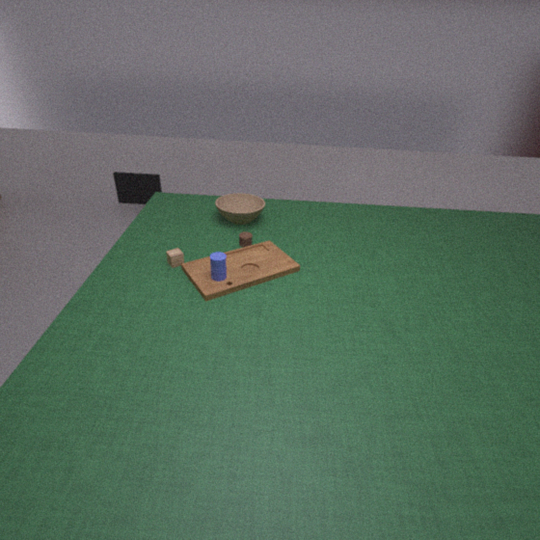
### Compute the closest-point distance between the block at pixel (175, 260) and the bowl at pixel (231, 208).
15.8 cm.

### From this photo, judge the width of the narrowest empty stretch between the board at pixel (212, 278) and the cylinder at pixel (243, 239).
1.3 cm.

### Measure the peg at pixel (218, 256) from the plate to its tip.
4.4 cm.

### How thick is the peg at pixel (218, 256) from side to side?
2.8 cm.

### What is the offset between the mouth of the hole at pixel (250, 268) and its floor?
0.4 cm.

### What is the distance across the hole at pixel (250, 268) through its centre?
3.5 cm.

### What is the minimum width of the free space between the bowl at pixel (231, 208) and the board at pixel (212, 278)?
8.4 cm.

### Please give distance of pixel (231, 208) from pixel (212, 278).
29.8 cm.

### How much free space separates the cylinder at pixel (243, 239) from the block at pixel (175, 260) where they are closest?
13.0 cm.

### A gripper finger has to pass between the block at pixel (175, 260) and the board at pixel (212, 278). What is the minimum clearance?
1.2 cm.

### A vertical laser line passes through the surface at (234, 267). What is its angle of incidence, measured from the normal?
0 deg.

